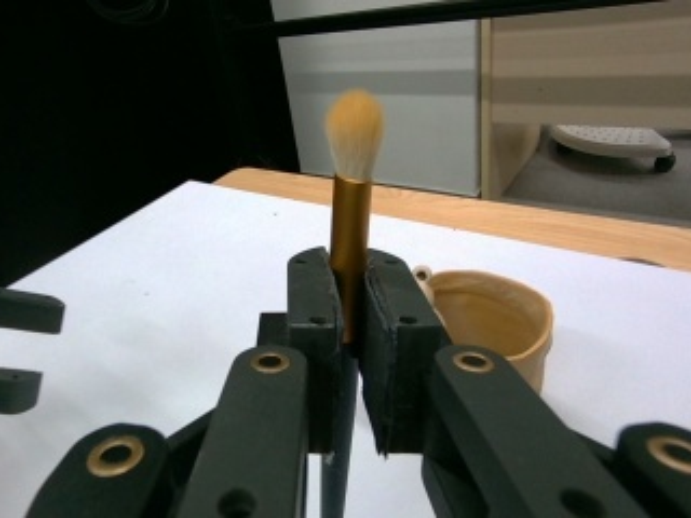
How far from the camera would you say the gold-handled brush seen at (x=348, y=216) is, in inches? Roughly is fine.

4

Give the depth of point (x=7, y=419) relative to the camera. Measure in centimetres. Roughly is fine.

33

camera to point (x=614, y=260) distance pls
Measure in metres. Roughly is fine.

0.39

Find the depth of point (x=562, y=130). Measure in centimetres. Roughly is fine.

178

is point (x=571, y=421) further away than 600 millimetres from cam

no

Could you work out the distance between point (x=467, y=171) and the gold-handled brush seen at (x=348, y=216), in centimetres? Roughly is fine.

152

